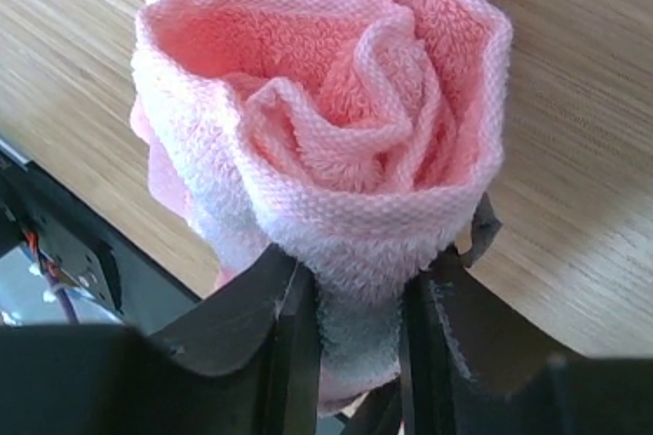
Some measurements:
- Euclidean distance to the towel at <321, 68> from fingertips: 4cm.
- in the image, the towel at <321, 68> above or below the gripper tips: Above.
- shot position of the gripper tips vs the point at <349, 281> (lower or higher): Higher.
